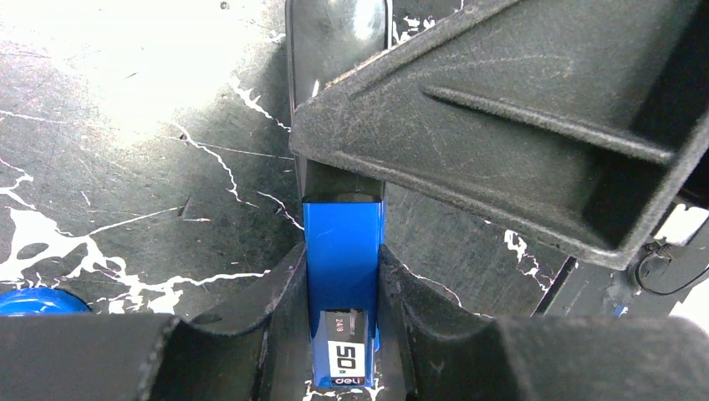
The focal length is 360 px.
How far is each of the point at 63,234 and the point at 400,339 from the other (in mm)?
127

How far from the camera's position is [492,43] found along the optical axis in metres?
0.074

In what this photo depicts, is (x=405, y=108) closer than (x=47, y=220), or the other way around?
(x=405, y=108)

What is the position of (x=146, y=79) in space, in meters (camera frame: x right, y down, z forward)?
(-0.071, -0.044, 0.127)

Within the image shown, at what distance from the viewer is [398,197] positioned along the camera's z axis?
173 millimetres

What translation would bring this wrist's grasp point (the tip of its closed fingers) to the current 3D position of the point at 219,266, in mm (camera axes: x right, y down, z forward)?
(-51, 8, 1)

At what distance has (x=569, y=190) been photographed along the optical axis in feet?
0.269

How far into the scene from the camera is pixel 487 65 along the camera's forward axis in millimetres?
76

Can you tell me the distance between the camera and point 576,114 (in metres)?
0.076

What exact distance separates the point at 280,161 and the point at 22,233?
0.306 feet

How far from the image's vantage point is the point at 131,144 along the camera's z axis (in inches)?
5.10

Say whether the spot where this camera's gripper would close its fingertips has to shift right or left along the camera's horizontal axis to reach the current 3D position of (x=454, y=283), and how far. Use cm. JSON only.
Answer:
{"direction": "right", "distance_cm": 6.0}

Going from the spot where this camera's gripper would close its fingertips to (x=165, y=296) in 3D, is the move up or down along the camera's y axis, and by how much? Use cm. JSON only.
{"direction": "down", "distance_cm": 2.0}

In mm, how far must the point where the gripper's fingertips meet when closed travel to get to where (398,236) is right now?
39

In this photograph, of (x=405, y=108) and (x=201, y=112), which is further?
(x=201, y=112)

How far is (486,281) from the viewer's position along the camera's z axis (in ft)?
0.669

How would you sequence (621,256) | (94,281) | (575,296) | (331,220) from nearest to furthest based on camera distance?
(621,256) < (331,220) < (94,281) < (575,296)

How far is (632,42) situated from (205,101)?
5.02 inches

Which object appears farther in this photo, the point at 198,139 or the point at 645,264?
the point at 645,264

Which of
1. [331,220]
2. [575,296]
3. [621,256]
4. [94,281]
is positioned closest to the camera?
[621,256]

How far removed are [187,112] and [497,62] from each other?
108 millimetres

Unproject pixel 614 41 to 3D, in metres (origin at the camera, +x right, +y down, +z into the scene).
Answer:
(0.052, -0.032, 0.069)

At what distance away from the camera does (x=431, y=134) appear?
0.276ft

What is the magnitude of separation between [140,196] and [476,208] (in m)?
0.119

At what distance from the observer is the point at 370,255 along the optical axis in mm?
117

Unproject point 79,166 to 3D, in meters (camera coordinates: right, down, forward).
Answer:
(-0.094, -0.013, 0.126)

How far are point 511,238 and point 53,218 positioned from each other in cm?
21.2
